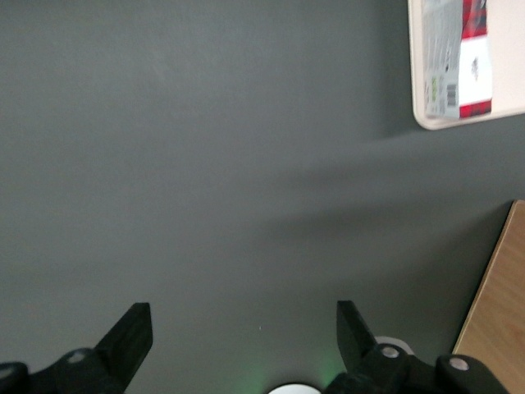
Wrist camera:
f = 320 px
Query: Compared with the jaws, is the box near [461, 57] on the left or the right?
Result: right
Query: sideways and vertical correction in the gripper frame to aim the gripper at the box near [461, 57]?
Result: right by 26.2 centimetres, up by 19.1 centimetres
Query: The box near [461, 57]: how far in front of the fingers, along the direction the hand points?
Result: 26.9 centimetres
